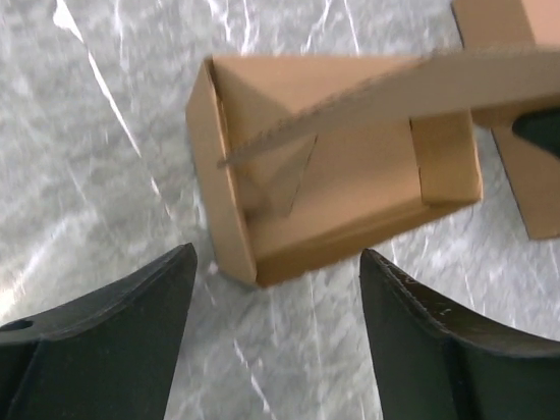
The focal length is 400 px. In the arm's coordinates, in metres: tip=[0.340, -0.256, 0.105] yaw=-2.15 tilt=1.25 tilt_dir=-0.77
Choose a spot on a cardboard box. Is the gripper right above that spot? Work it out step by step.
Cardboard box: pixel (527, 3)
Going straight down, the gripper lands at: (203, 284)
Error right in the picture ≈ 0.258 m
Error up in the picture ≈ 0.263 m
Picture right, in the arm's axes = (cos(yaw), sin(yaw)) = (cos(-2.15), sin(-2.15)) = (-0.547, -0.837)
Picture up, in the arm's axes = (-sin(yaw), cos(yaw)) = (0.837, -0.547)
Move = error right * picture right + error up * picture up = 0.258 * (-0.547, -0.837) + 0.263 * (0.837, -0.547) = (0.079, -0.360) m
New position = tip + move = (0.340, -0.256) + (0.079, -0.360) = (0.419, -0.616) m
Length of the move = sqrt(0.079^2 + (-0.360)^2) = 0.369 m
Lined up (within 0.02 m)? 0.369 >= 0.02, so no
